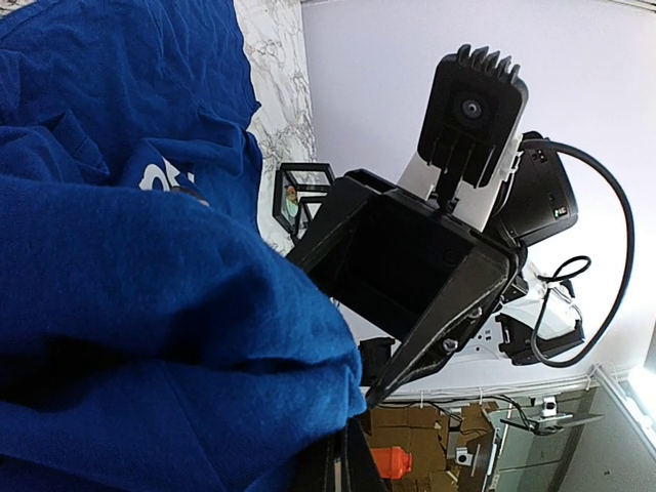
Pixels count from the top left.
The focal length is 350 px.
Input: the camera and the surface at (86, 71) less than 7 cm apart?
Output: no
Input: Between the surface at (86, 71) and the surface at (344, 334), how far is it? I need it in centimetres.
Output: 19.3 cm
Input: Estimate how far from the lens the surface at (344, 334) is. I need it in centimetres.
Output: 9.0 cm
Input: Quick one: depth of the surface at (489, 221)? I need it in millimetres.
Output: 210 mm
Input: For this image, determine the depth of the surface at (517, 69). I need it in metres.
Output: 0.102 m
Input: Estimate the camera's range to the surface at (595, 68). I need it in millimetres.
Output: 579 mm
